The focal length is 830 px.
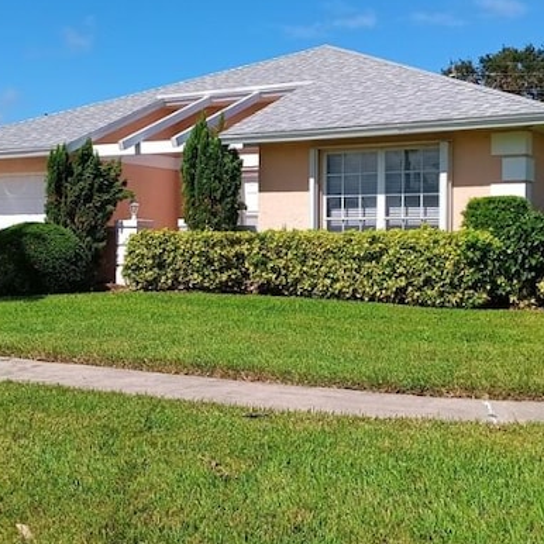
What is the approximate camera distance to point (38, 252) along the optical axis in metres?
14.4

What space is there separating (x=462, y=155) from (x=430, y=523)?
11116 millimetres

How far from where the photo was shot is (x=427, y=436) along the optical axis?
18.1 feet

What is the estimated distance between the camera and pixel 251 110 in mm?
19629

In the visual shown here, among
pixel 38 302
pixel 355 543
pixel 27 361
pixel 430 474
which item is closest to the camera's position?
pixel 355 543

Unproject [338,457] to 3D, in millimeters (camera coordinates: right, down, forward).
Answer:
(394, 1096, 4995)

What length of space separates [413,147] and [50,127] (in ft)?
31.8

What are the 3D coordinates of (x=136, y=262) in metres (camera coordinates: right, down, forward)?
(-2.46, -0.17, 14.95)

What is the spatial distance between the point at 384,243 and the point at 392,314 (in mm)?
1827

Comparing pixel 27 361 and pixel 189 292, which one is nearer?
pixel 27 361

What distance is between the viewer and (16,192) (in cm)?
1869

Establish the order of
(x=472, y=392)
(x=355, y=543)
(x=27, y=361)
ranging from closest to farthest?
1. (x=355, y=543)
2. (x=472, y=392)
3. (x=27, y=361)

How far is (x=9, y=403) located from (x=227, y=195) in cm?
968

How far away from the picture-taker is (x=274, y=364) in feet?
26.0

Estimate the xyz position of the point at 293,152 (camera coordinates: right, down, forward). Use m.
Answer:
(0.41, -2.24, 15.67)

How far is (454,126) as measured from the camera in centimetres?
1365

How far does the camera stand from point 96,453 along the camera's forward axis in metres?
5.04

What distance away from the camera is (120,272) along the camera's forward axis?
16076 mm

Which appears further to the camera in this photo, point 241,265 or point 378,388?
point 241,265

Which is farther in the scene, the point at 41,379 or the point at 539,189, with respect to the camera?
the point at 539,189

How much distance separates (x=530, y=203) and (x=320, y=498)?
34.7ft

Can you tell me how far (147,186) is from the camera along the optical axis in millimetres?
18895

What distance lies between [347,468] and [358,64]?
53.2 ft
